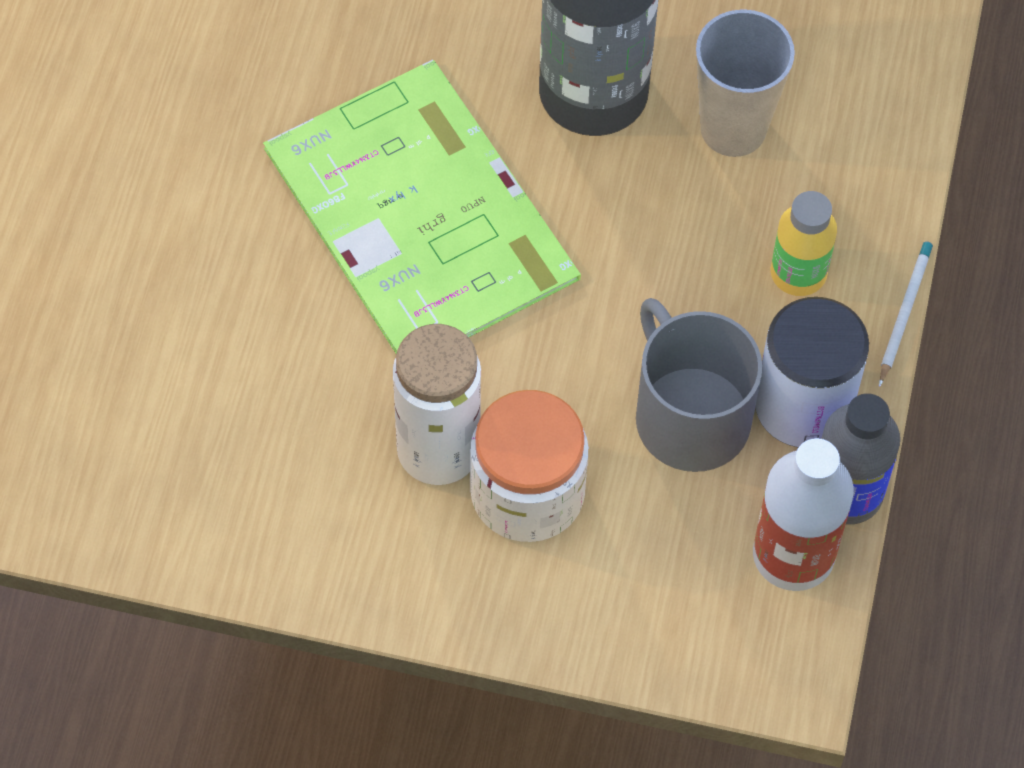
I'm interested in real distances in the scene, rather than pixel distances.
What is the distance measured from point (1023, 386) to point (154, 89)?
1.234 meters

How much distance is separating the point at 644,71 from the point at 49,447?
0.540m

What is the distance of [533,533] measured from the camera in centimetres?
214.2

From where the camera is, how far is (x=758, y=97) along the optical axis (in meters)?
2.217

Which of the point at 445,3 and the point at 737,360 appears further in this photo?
the point at 445,3

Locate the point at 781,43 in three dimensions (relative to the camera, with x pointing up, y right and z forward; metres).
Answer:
(0.261, 0.206, 2.241)

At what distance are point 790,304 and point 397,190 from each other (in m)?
0.342

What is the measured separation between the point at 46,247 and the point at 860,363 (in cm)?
63.8

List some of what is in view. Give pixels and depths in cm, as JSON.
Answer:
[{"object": "can", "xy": [810, 367], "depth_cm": 210.6}, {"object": "mug", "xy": [696, 387], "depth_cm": 221.6}]

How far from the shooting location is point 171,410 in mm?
2206

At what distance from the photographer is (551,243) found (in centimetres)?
226.4

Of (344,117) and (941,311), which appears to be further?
(941,311)

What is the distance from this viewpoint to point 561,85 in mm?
2270

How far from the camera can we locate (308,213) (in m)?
2.274

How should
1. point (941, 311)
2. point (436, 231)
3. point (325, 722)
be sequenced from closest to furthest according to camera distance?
point (436, 231)
point (325, 722)
point (941, 311)

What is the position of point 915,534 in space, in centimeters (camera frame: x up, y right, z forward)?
(-16.0, 43.0, 312.1)

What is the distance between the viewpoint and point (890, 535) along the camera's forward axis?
122.85 inches

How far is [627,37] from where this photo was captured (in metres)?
2.201
